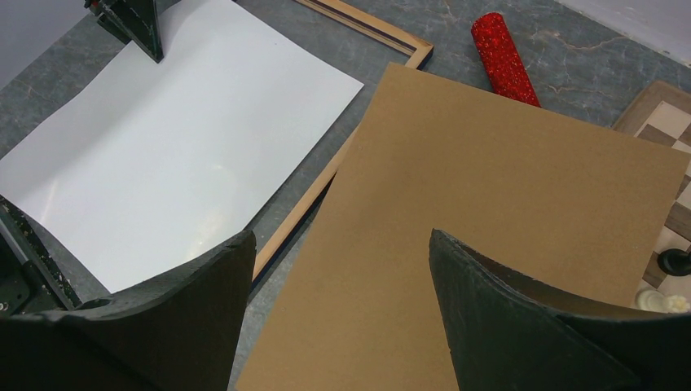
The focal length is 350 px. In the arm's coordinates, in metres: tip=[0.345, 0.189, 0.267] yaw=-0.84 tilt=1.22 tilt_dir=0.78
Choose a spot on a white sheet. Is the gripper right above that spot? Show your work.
White sheet: at (145, 173)
Where the gripper would land: (374, 285)
Error right in the picture ≈ -0.310 m
Error up in the picture ≈ 0.157 m
Picture right, in the arm's axes = (cos(yaw), sin(yaw)) = (cos(-0.84), sin(-0.84)) = (0.667, -0.745)
Picture up, in the arm's axes = (-sin(yaw), cos(yaw)) = (0.745, 0.667)
Move = error right × picture right + error up × picture up = -0.310 × (0.667, -0.745) + 0.157 × (0.745, 0.667) = (-0.090, 0.336) m
New position = tip + move = (0.345, 0.189) + (-0.090, 0.336) = (0.255, 0.525) m
Distance to move = √((-0.090)² + 0.336²) = 0.348 m
Lined up (within 0.02 m)? 0.348 ≥ 0.02, so no
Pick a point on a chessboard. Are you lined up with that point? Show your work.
Chessboard: at (656, 118)
Where the gripper would land: (374, 285)
Error right in the picture ≈ 0.305 m
Error up in the picture ≈ 0.166 m
Picture right, in the arm's axes = (cos(yaw), sin(yaw)) = (cos(-0.84), sin(-0.84)) = (0.667, -0.745)
Picture up, in the arm's axes = (-sin(yaw), cos(yaw)) = (0.745, 0.667)
Move = error right × picture right + error up × picture up = 0.305 × (0.667, -0.745) + 0.166 × (0.745, 0.667) = (0.327, -0.117) m
New position = tip + move = (0.345, 0.189) + (0.327, -0.117) = (0.672, 0.072) m
Distance to move = √(0.327² + (-0.117)²) = 0.347 m
Lined up (within 0.02 m)? 0.347 ≥ 0.02, so no
